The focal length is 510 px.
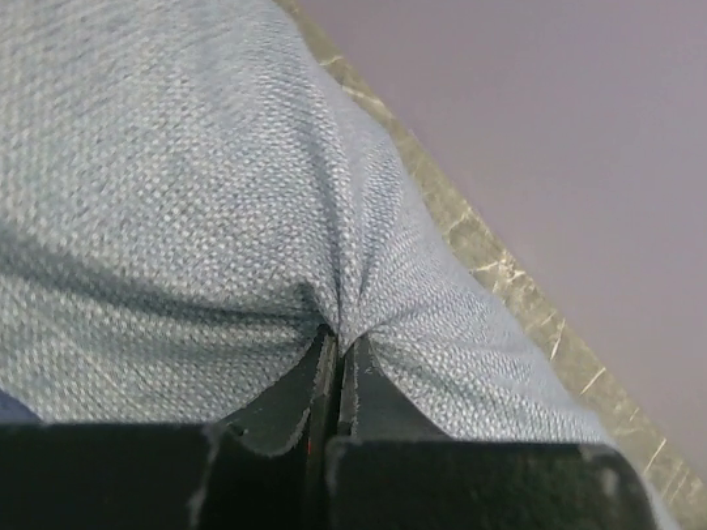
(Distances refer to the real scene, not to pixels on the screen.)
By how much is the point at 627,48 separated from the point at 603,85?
1.41 inches

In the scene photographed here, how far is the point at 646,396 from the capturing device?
2.161ft

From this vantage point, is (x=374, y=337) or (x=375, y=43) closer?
(x=374, y=337)

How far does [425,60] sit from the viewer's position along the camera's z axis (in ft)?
1.704

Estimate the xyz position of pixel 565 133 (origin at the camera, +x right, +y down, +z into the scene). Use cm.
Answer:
(20.3, -12.6, 48.5)

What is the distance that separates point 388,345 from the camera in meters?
0.146

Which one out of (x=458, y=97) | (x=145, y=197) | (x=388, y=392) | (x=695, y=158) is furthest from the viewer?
(x=458, y=97)

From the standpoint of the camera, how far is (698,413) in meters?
0.624

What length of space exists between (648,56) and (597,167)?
0.113 meters

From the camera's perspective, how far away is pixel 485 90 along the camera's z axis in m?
0.503

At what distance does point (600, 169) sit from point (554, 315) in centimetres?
21.5

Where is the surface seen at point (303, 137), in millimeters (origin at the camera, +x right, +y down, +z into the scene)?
(-15, -39, 158)

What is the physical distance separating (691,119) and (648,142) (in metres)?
0.039

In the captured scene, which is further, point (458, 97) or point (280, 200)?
point (458, 97)

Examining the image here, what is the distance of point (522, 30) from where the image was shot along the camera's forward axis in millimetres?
445

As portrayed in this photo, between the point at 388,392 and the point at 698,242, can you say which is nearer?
the point at 388,392

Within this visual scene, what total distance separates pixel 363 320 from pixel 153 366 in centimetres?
6.1

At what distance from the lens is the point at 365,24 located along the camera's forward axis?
53.0cm

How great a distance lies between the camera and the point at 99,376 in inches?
5.61

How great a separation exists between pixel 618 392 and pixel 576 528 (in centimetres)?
73.2

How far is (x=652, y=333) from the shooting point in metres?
0.583

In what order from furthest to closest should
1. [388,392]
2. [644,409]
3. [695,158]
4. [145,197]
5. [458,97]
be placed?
1. [644,409]
2. [458,97]
3. [695,158]
4. [145,197]
5. [388,392]

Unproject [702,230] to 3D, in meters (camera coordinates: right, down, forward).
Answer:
(0.328, -0.033, 0.468)
